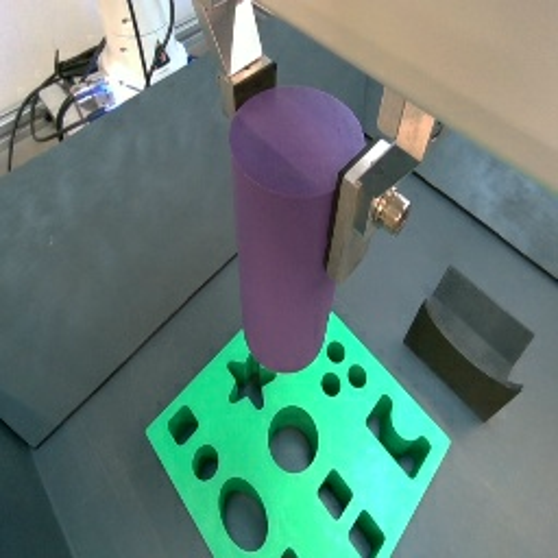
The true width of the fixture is 14.9 centimetres.
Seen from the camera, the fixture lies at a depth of 45.9 centimetres.
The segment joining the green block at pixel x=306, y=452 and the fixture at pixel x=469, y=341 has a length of 25.4 centimetres.
